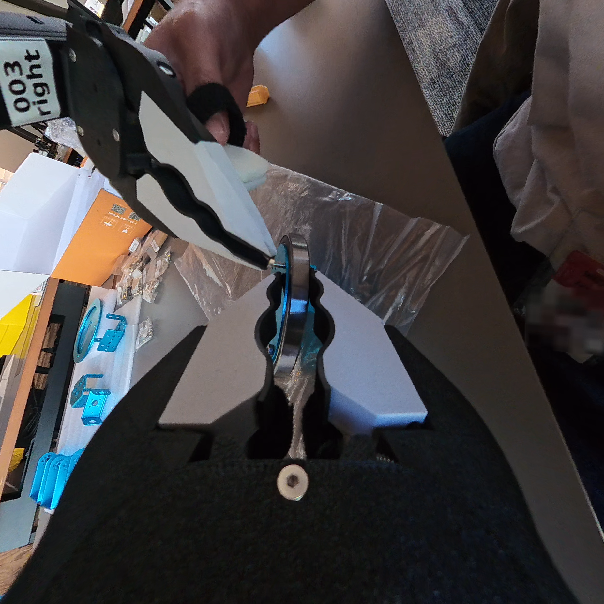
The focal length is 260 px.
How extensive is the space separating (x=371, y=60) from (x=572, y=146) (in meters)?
0.17

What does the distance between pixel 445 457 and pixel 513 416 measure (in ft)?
0.29

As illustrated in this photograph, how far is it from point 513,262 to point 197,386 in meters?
0.25

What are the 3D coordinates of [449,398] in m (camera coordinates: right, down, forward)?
(0.039, 0.026, 0.071)

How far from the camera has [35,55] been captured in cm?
13.3

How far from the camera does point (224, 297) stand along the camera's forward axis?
277 mm

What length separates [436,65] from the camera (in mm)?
1097

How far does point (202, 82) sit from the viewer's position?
15.1 centimetres

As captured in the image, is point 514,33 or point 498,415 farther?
point 514,33

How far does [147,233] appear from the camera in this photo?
470 mm

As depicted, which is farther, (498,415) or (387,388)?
(498,415)

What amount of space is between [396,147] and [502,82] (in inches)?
9.90

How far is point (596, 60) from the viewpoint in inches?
3.23

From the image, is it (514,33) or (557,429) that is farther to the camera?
(514,33)

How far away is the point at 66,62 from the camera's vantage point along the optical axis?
0.14 meters

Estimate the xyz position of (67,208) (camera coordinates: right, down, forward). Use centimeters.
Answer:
(-58.1, -23.1, 63.5)

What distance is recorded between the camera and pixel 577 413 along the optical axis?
0.18 m
